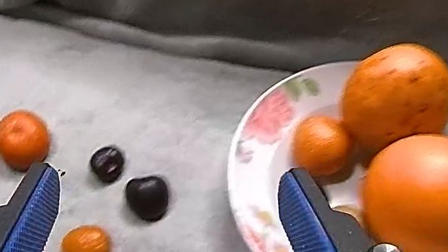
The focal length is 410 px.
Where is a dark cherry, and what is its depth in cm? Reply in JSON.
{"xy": [146, 194], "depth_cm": 22.4}
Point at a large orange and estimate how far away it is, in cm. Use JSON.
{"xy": [426, 194], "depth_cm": 15.2}
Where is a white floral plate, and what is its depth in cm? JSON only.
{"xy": [259, 156], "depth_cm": 22.7}
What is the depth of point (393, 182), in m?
0.167
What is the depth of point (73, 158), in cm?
27.2
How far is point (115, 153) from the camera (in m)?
0.253
